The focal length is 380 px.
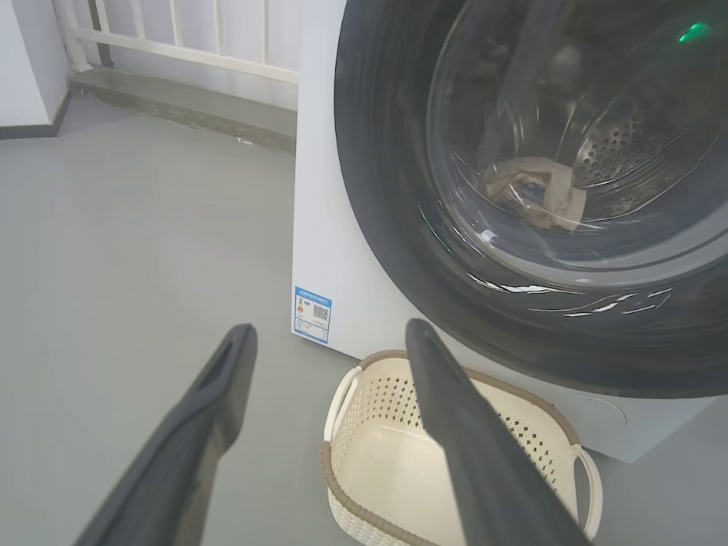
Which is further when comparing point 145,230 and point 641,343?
point 145,230

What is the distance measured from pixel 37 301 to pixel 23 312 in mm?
31

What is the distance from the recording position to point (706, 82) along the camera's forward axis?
0.334 metres

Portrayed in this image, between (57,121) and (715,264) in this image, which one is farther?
(57,121)

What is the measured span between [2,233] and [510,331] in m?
1.067

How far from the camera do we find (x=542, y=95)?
406 mm

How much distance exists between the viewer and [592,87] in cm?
38.4

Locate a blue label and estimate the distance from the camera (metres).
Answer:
(311, 314), 0.625 metres

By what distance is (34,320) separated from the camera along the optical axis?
2.061ft

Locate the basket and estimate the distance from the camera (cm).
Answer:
(330, 466), 39.7 cm

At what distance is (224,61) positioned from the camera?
1.194 m

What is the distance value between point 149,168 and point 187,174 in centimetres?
12.2

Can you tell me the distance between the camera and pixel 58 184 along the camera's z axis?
3.223 ft

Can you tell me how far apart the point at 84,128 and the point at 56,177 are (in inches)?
15.72

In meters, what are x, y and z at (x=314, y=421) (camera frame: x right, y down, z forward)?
(-0.076, 0.228, 0.575)

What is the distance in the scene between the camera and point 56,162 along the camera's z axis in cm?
107.9

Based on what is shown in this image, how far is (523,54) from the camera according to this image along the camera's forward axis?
38.2 centimetres

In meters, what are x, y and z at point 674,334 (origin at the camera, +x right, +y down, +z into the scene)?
(0.311, 0.061, 0.385)

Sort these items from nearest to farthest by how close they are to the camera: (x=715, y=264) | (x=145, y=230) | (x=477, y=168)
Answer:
(x=715, y=264)
(x=477, y=168)
(x=145, y=230)
